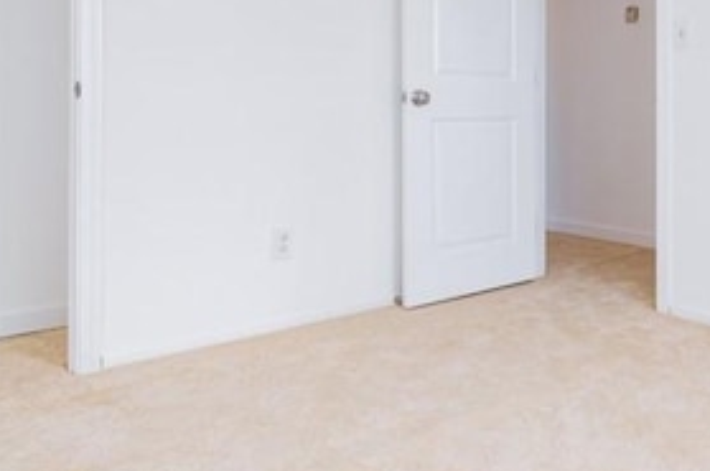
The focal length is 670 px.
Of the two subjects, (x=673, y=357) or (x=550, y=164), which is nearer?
(x=673, y=357)

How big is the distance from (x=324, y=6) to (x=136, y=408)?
5.03 ft

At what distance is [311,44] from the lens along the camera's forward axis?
269cm

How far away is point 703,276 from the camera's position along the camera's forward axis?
2.44 meters

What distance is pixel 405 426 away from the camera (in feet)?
6.08

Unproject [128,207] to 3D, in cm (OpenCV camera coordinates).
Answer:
(-70, -12, 245)

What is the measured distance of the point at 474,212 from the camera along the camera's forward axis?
3.03 m

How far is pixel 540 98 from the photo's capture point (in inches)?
124

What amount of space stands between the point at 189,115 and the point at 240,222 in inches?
16.8

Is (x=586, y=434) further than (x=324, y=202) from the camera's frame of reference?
No

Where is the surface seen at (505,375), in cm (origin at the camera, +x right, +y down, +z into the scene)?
(47, 42, 213)

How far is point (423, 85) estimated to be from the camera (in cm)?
280

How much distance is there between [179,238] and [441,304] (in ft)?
3.55

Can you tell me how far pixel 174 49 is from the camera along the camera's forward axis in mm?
2435

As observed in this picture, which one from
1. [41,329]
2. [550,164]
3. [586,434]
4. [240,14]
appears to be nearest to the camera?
[586,434]

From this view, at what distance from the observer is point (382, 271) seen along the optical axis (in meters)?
3.00

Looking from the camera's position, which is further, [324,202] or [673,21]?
[324,202]

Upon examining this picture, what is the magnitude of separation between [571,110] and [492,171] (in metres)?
2.03

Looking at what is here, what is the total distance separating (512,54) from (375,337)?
1.42 m

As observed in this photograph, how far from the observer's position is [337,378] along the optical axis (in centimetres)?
223

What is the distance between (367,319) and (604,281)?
47.9 inches

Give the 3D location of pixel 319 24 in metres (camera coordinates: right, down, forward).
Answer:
(-0.13, -0.85, 2.69)

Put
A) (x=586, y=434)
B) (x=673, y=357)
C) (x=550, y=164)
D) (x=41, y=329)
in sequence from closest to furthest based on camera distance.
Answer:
(x=586, y=434), (x=673, y=357), (x=41, y=329), (x=550, y=164)
